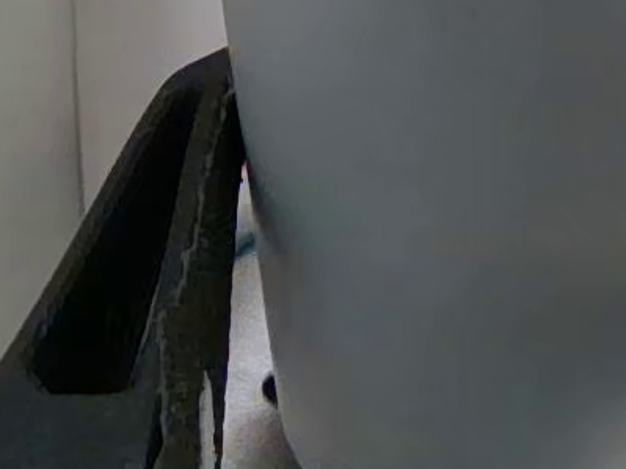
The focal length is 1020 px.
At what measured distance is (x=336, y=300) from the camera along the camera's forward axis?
0.407 ft

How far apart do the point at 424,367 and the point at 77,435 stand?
5.0 centimetres

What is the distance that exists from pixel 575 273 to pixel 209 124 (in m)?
0.046

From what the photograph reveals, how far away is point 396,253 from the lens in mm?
111

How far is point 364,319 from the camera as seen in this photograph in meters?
0.123

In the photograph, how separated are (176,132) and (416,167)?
36mm

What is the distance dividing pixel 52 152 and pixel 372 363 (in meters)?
0.051

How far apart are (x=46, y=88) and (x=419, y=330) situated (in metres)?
0.057

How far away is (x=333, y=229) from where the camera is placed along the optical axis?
0.114 m

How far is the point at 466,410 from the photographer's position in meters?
0.128

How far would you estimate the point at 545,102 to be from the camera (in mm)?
89

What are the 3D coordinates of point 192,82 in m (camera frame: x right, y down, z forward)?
(-0.015, -0.020, 0.132)

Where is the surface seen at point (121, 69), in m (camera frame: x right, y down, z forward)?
(-0.026, -0.023, 0.143)

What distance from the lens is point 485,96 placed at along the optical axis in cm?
9.0

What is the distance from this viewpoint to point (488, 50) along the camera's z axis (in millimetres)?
86

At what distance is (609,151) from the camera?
0.093 metres

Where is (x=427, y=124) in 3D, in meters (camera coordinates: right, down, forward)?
(0.011, -0.010, 0.095)
